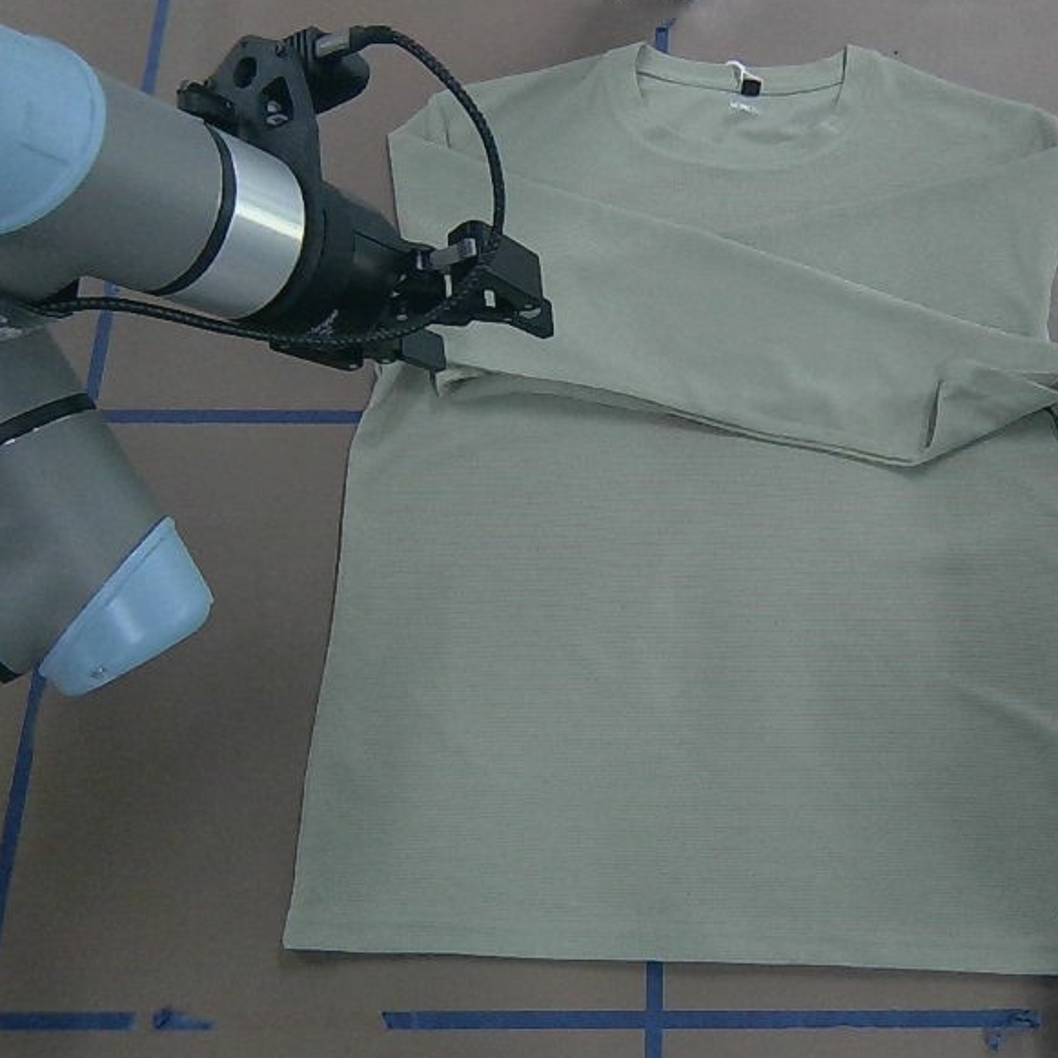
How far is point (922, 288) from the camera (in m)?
0.932
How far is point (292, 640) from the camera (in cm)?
83.9
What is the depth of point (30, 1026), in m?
0.755
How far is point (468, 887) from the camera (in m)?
0.781
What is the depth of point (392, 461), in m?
0.883
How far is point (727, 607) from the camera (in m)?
0.848
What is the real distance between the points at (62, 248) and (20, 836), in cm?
46.0
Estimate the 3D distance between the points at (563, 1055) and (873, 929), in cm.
19.8
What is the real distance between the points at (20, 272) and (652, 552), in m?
0.449
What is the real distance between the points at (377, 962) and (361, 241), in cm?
43.0
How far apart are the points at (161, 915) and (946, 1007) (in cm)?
47.6
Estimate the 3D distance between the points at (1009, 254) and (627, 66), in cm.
33.3
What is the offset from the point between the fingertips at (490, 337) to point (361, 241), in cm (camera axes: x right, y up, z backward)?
-3.6, 1.8, 14.3
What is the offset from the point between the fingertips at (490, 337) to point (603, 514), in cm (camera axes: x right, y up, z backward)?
5.4, -9.4, -14.6
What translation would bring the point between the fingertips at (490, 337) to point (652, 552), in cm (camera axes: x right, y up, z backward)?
8.8, -12.0, -13.4
